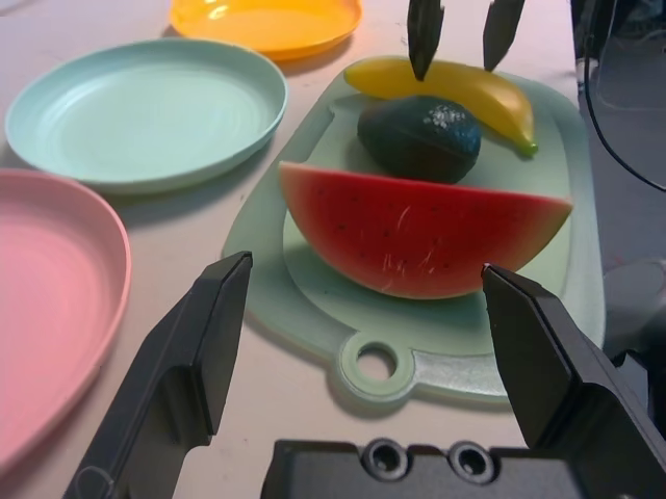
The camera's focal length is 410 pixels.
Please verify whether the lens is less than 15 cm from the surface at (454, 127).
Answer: No.
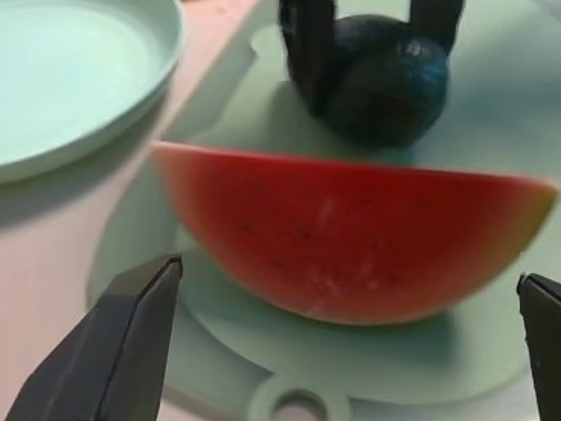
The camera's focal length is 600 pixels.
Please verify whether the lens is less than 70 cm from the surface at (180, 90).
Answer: Yes.
